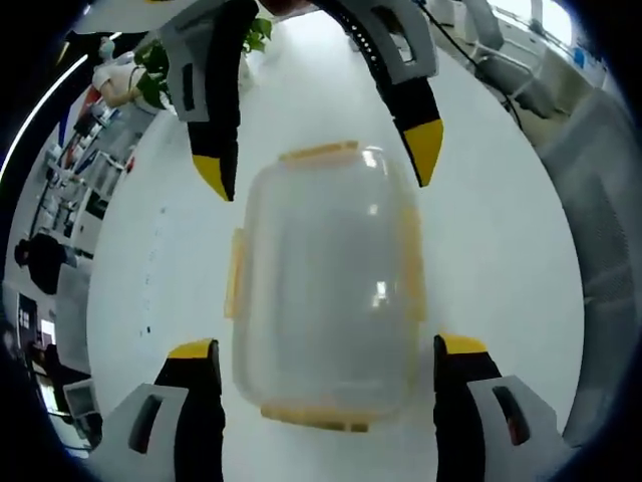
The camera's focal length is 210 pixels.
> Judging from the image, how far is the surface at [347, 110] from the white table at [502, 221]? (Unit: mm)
238mm
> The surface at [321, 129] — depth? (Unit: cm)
Roughly 25.3cm.
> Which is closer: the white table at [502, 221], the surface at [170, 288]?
The white table at [502, 221].
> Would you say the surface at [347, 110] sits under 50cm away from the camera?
Yes.
